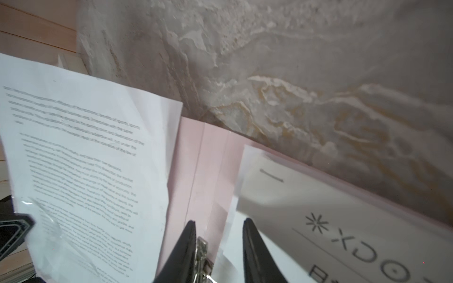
How far ahead of the fingertips, along the gripper's axis, is the silver clip near column 202, row 247 in inches?

0.7 inches

Is the pointing axis of your fingers within 1 inch of the silver clip near column 202, row 247? Write 1 for yes and 0 for no.

0

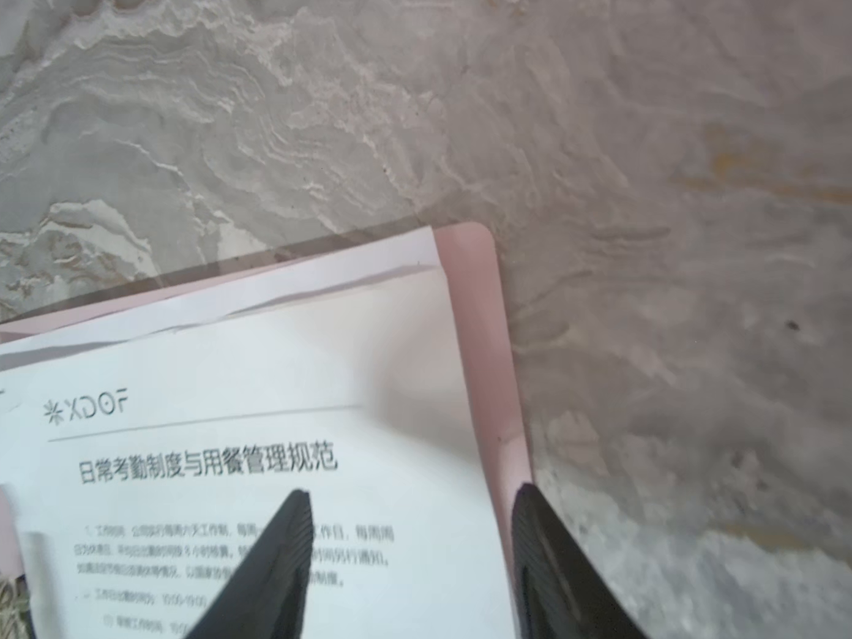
How far ahead of the fingertips, along the gripper's axis, is the files near column 226, row 427 in inches?

1.7 inches

